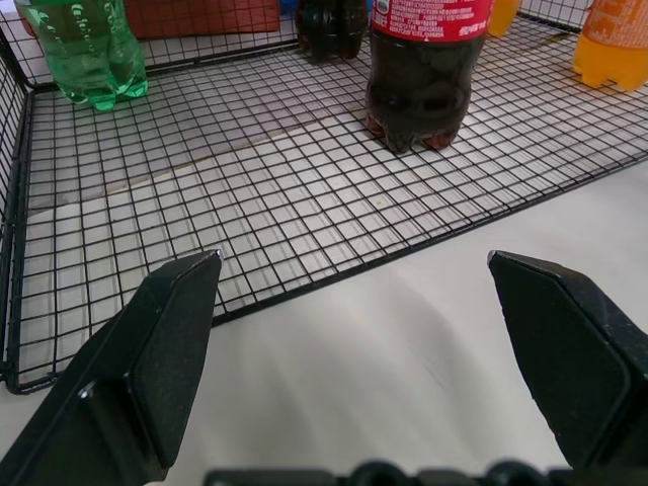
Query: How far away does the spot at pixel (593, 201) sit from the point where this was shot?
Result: 21.2 centimeters
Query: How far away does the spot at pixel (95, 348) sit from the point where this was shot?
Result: 6.2 centimeters
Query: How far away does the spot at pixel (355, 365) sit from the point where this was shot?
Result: 15.3 centimeters
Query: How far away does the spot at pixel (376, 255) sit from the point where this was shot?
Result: 18.9 centimeters
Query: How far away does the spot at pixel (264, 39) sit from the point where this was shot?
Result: 37.4 centimeters
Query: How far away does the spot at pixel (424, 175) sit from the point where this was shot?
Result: 23.4 centimeters
